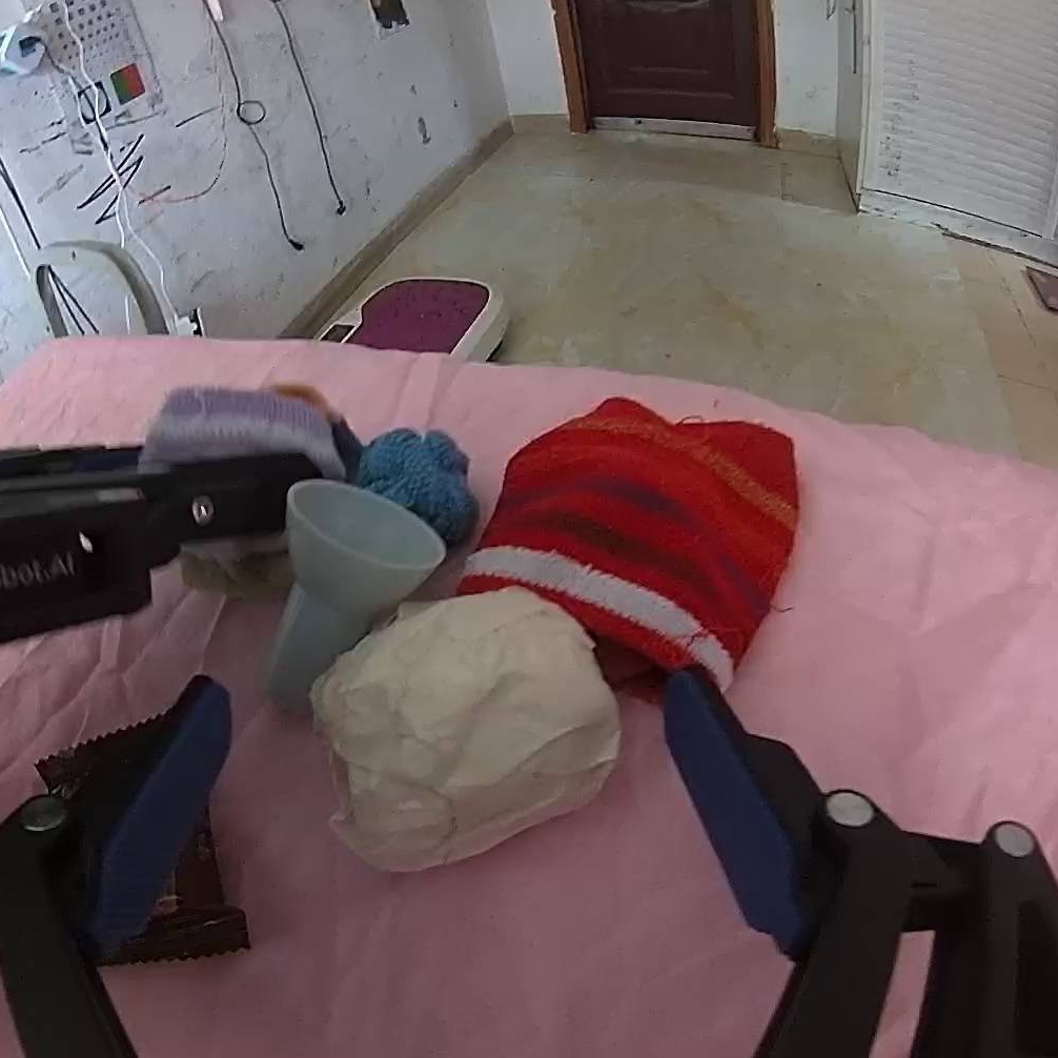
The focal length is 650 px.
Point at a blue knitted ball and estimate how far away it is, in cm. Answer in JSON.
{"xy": [425, 475], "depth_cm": 15.1}
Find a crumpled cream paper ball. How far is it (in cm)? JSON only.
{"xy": [472, 733], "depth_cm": 9.9}
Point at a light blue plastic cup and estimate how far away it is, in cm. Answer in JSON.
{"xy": [346, 586], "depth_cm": 12.7}
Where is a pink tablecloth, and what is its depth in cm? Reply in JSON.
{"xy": [914, 744], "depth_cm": 10.2}
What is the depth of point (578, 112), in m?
2.33
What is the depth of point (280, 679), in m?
0.14
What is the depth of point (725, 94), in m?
2.03
